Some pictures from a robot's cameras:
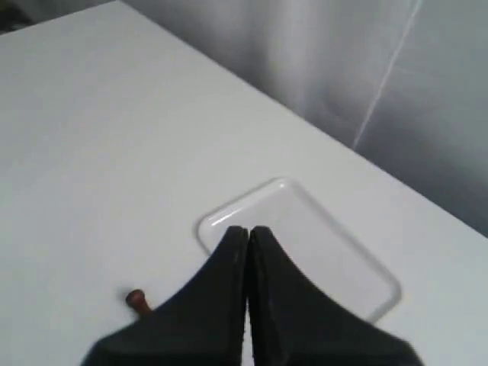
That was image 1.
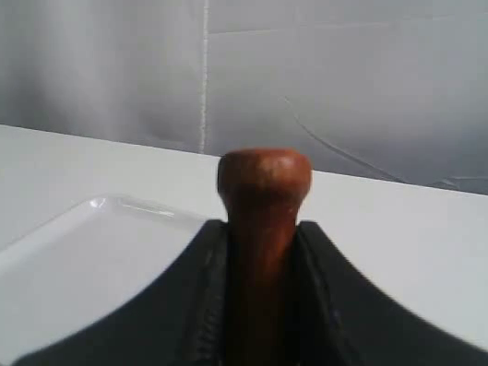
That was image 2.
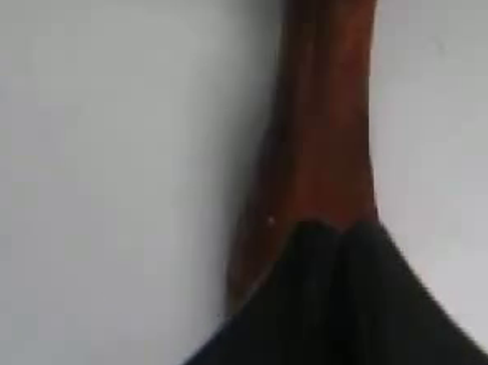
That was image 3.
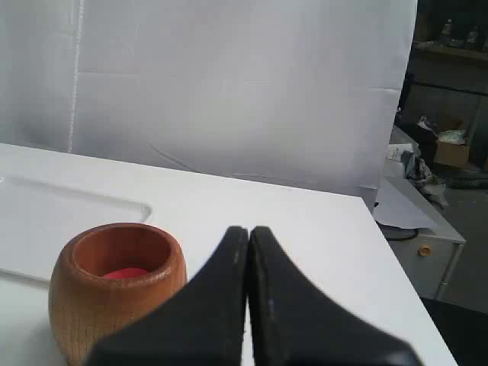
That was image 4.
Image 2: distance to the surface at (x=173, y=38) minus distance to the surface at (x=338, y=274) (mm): 535
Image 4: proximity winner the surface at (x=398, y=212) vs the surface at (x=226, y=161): surface at (x=226, y=161)
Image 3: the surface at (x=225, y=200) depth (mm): 171
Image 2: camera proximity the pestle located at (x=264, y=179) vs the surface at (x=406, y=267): pestle located at (x=264, y=179)
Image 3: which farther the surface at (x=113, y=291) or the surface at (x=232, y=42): surface at (x=113, y=291)
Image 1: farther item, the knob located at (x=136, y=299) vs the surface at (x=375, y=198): surface at (x=375, y=198)
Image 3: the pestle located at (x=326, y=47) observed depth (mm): 134
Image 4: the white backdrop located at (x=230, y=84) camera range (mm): 751
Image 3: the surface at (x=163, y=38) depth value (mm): 153
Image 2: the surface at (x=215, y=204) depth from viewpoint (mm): 476
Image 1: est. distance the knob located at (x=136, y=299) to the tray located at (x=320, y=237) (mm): 275
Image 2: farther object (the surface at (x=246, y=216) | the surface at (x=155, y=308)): surface at (x=246, y=216)
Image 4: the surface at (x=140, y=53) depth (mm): 741
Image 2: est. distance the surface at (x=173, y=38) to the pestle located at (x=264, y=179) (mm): 565
